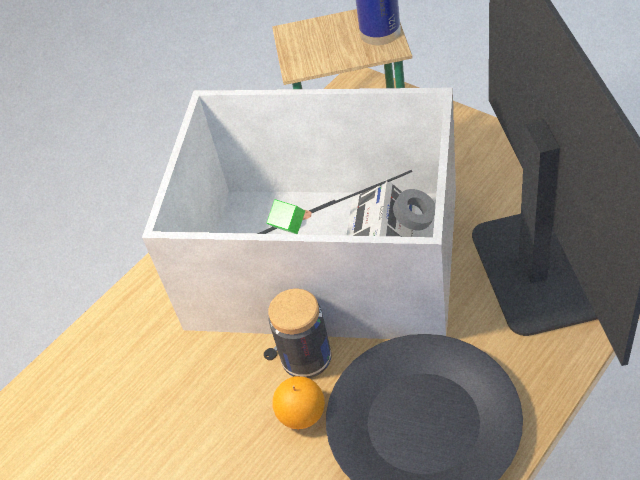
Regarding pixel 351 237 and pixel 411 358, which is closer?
pixel 351 237

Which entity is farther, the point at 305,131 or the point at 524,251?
the point at 305,131

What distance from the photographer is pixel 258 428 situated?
1.229 meters

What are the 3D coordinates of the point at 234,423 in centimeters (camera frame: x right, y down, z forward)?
(-12.0, 25.7, 123.9)

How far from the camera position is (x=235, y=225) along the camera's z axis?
4.855 feet

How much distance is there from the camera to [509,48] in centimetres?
122.9

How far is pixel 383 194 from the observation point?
134.6 centimetres

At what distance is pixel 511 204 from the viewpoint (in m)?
1.430

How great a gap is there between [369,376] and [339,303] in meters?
0.111

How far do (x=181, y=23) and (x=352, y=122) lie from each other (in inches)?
78.91

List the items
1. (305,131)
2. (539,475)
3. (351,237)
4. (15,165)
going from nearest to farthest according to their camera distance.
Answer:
(351,237) < (305,131) < (539,475) < (15,165)

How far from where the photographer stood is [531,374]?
1.225m

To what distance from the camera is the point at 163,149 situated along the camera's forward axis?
2771mm

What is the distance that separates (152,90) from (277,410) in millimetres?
1992

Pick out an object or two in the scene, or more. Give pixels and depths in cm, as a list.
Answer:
- cube (286, 216): 126.7 cm

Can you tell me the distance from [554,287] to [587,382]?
0.520 feet

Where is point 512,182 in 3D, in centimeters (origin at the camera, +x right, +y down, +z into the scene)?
(31.8, -9.5, 146.1)

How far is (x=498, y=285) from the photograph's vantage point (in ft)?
4.324
